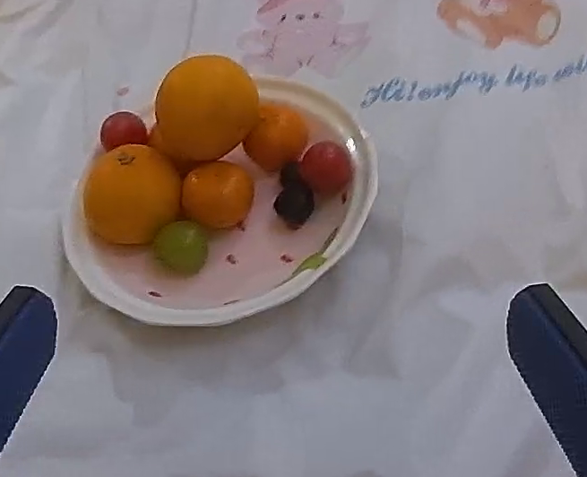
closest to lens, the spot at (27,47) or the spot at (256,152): the spot at (256,152)
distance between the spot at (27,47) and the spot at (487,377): 46.1 cm
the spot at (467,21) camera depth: 39.6 cm
